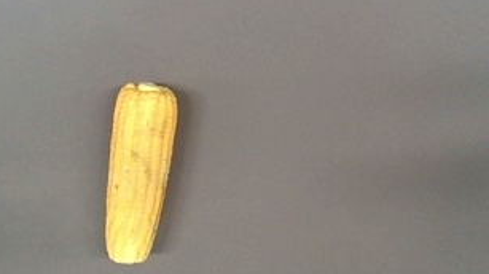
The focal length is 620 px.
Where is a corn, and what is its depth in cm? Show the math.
Pixel: (145, 117)
Edges: (127, 263), (149, 85)
Size in pixels = sqrt((149 - 127)^2 + (263 - 85)^2) = 179 px
Real size: about 15.4 cm
Distance = focal length * real size / size in pixels = 620 * 15.4 / 179 = 53.3 cm
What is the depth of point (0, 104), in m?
0.54
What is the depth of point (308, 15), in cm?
51.5
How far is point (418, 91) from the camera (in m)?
0.53
